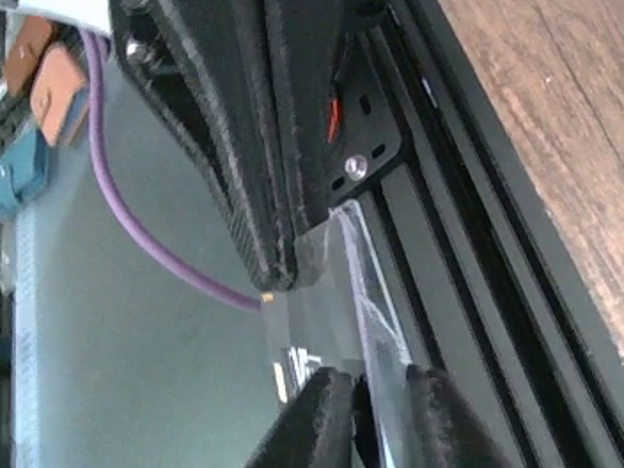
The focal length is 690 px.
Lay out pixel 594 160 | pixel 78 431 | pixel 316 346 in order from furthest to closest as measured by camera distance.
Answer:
pixel 78 431, pixel 594 160, pixel 316 346

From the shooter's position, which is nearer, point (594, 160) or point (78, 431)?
point (594, 160)

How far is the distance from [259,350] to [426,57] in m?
0.213

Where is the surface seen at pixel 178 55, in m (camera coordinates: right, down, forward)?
(-0.024, -0.031, 0.121)

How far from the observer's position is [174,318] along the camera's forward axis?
533 mm

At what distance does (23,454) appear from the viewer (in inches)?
26.01

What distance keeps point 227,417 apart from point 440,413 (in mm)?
407

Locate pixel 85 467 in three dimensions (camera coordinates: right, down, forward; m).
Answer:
(-0.177, 0.182, 0.580)

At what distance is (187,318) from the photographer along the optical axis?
0.522 meters

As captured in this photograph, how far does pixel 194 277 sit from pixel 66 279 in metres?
0.372

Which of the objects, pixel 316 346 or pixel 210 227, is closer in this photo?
pixel 316 346

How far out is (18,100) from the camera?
88.4 cm

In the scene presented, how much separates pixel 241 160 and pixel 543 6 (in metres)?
0.291

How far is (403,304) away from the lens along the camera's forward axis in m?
0.383

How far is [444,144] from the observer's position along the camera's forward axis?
0.393 metres

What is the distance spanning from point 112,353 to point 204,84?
50.6 cm

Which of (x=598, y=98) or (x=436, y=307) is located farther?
(x=436, y=307)

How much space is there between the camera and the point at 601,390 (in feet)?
0.982

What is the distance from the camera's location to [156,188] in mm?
592

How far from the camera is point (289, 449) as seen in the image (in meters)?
0.071

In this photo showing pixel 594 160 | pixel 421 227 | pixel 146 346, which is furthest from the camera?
pixel 146 346

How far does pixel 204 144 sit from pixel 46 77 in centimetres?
68.9

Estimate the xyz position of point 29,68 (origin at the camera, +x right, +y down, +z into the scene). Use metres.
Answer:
(-0.342, -0.202, 0.846)
